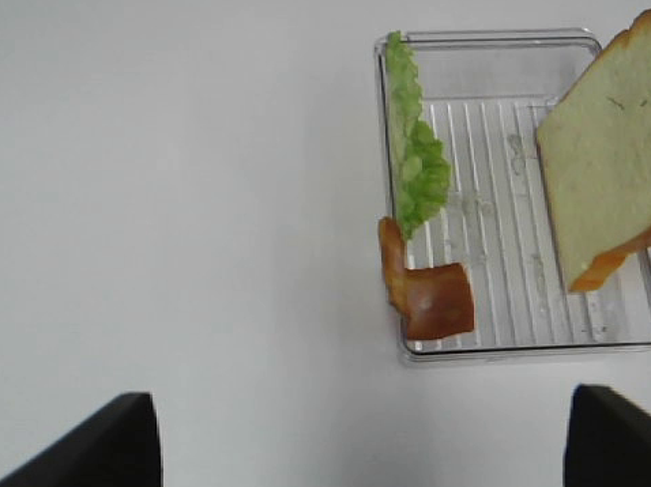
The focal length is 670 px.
Prompt: left/right distance from the fingertips to the lettuce leaf
Measure in cm.
Response: Right by 3.3 centimeters

Prompt: If the hand keeps moving straight where it points, how far until the fingertips are level with the lettuce leaf? Measure in cm.
Response: 23.2 centimeters

Prompt: Distance from the end of the fingers to the bread slice located at (638, 139), please. Measure in cm.
Response: 25.6 centimeters

